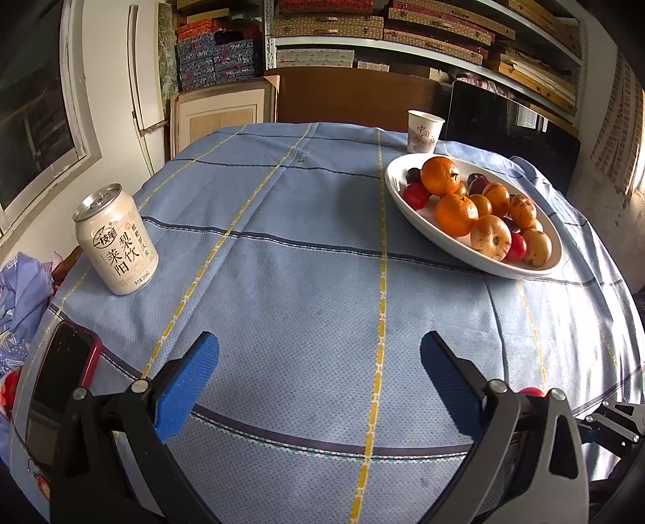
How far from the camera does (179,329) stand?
0.166 metres

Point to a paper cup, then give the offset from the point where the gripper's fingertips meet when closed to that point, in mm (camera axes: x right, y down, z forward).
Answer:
[423, 131], offset (192, -281, 247)

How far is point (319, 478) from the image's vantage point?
101 millimetres

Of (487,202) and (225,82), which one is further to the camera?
(225,82)

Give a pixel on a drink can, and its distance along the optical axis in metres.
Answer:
(117,239), 0.149 metres

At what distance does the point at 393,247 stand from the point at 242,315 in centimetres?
15.0

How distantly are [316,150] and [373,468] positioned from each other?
0.443m

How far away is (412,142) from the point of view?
1.346ft

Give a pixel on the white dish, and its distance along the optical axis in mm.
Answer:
(503, 267), 171 mm

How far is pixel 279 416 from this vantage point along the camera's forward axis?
0.421 ft

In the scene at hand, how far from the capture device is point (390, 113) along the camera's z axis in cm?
104.0

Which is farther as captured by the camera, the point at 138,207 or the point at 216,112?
the point at 216,112

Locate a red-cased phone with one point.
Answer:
(60,387)

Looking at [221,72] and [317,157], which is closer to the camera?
[317,157]

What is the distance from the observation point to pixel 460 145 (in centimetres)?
48.0

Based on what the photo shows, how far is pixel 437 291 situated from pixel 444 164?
0.134 metres

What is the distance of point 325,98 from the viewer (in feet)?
3.393

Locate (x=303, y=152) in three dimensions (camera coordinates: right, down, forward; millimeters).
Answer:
(-27, -194, 396)

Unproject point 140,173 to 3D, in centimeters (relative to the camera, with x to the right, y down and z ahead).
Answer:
(-99.2, -51.6, 104.6)

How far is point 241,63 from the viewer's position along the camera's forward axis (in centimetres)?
97.8

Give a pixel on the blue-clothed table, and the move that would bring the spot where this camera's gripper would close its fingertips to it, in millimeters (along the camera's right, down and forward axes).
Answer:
(306, 282), offset (-10, -21, 71)

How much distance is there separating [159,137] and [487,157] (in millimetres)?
1577
